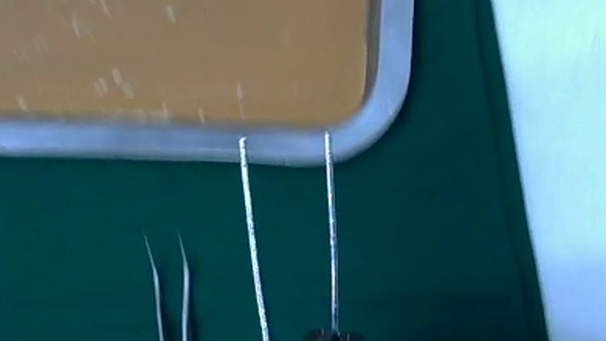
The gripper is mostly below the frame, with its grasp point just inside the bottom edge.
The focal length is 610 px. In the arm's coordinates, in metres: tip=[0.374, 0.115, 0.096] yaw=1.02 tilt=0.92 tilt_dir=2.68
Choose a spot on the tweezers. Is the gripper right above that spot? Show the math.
Tweezers: at (332, 233)
Going straight down, the gripper lands at: (353, 320)
Offset right in the picture ≈ -0.008 m
Offset up in the picture ≈ 0.034 m
Picture right, in the arm's axes = (cos(yaw), sin(yaw)) = (cos(1.02), sin(1.02)) = (0.523, 0.852)
Picture up, in the arm's axes = (-sin(yaw), cos(yaw)) = (-0.852, 0.523)
Move = offset right × picture right + offset up × picture up = -0.008 × (0.523, 0.852) + 0.034 × (-0.852, 0.523) = (-0.033, 0.011) m
Target = tip + move = (0.374, 0.115) + (-0.033, 0.011) = (0.341, 0.126) m
Length of the move = √((-0.033)² + 0.011²) = 0.035 m
Lined up (within 0.02 m)? 0.035 ≥ 0.02, so no
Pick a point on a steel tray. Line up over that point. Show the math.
Steel tray: at (155, 143)
Going straight down, the gripper lands at: (353, 320)
Offset right in the picture ≈ -0.077 m
Offset up in the picture ≈ 0.069 m
Picture right, in the arm's axes = (cos(yaw), sin(yaw)) = (cos(1.02), sin(1.02)) = (0.523, 0.852)
Picture up, in the arm's axes = (-sin(yaw), cos(yaw)) = (-0.852, 0.523)
Move = offset right × picture right + offset up × picture up = -0.077 × (0.523, 0.852) + 0.069 × (-0.852, 0.523) = (-0.099, -0.030) m
Target = tip + move = (0.374, 0.115) + (-0.099, -0.030) = (0.275, 0.085) m
Length of the move = √((-0.099)² + (-0.030)²) = 0.103 m
Already lined up (within 0.02 m)? 0.103 ≥ 0.02, so no
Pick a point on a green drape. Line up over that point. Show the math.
Green drape: at (0, 293)
Going straight down, the gripper lands at: (353, 320)
Offset right in the picture ≈ -0.144 m
Offset up in the picture ≈ 0.009 m
Picture right, in the arm's axes = (cos(yaw), sin(yaw)) = (cos(1.02), sin(1.02)) = (0.523, 0.852)
Picture up, in the arm's axes = (-sin(yaw), cos(yaw)) = (-0.852, 0.523)
Move = offset right × picture right + offset up × picture up = -0.144 × (0.523, 0.852) + 0.009 × (-0.852, 0.523) = (-0.083, -0.118) m
Target = tip + move = (0.374, 0.115) + (-0.083, -0.118) = (0.291, -0.003) m
Length of the move = √((-0.083)² + (-0.118)²) = 0.144 m
Already lined up (within 0.02 m)? 0.144 ≥ 0.02, so no
